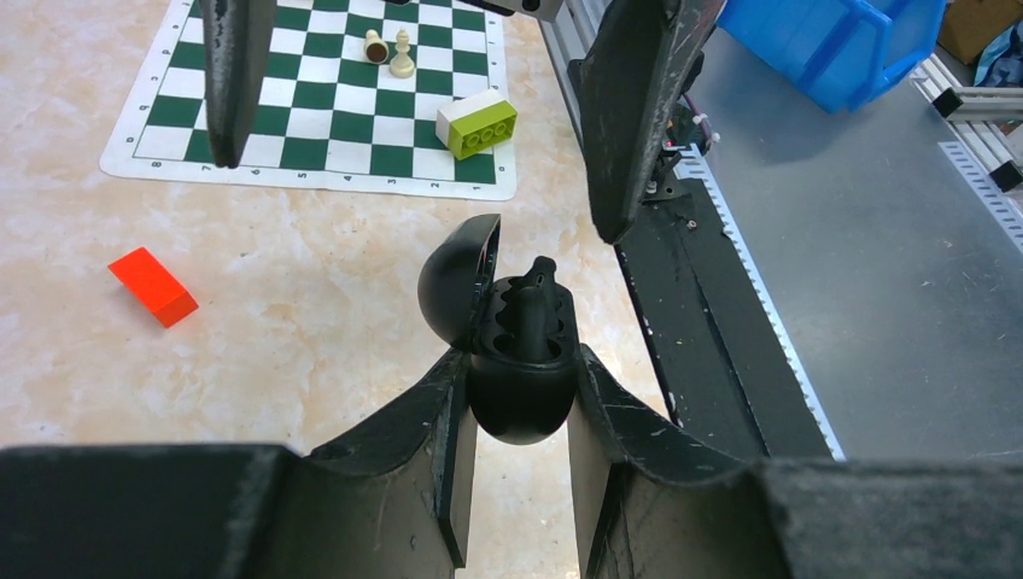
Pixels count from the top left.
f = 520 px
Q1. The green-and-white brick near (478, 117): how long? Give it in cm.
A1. It measures roughly 7.3 cm.

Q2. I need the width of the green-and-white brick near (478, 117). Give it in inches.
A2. About 1.9 in, judging by the image.

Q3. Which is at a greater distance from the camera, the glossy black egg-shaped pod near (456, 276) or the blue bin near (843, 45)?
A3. The farther one is the blue bin.

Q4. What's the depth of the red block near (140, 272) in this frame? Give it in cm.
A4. About 34.6 cm from the camera.

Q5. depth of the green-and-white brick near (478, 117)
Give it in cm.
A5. About 46.9 cm from the camera.

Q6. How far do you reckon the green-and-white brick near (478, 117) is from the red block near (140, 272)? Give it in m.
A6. My estimate is 0.288 m.

